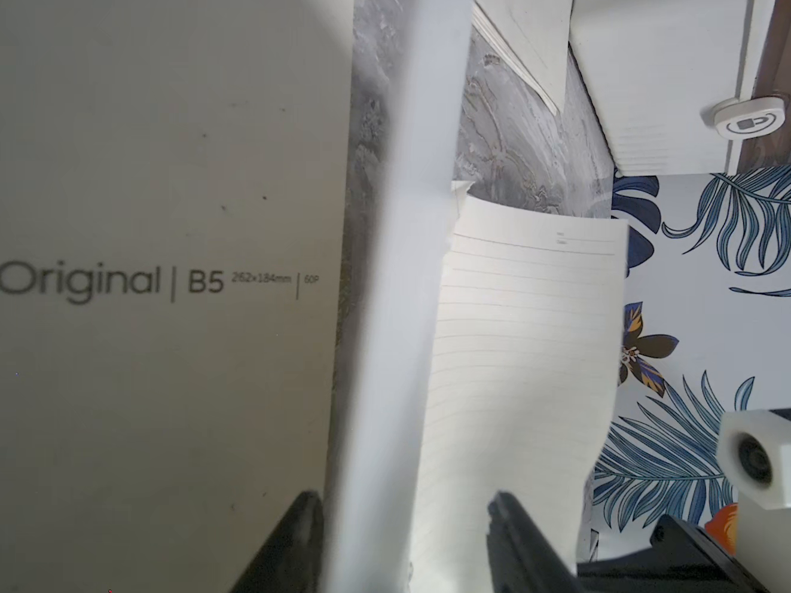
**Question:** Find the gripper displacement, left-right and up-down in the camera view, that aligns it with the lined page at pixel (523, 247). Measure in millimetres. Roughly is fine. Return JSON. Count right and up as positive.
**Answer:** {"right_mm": 61, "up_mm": 9}

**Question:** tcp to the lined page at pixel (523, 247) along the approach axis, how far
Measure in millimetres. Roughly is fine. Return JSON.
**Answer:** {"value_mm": 142}

